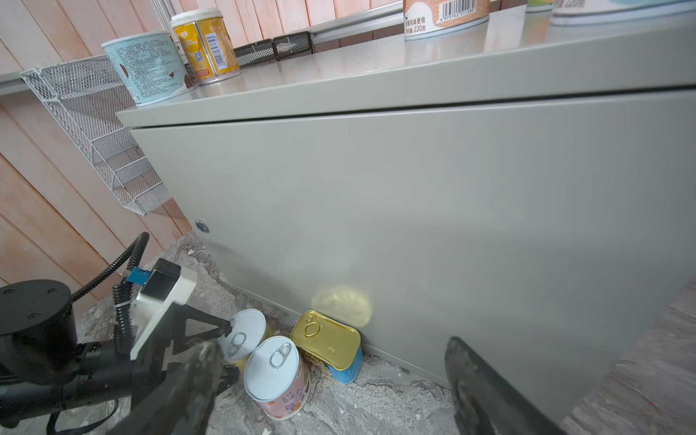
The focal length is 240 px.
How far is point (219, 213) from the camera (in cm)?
34.7
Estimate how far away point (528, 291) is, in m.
0.173
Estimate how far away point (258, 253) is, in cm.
36.2
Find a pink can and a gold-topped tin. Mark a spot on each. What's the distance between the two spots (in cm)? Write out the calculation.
Pink can: at (276, 373), depth ≈ 31.1 cm
Gold-topped tin: at (330, 340), depth ≈ 34.0 cm
Gap across the image ≈ 7.2 cm
Depth gap = 34.0 - 31.1 = 2.9 cm
Total distance = sqrt(gap across the image^2 + depth gap^2) = sqrt(7.2^2 + 2.9^2) = 7.8 cm
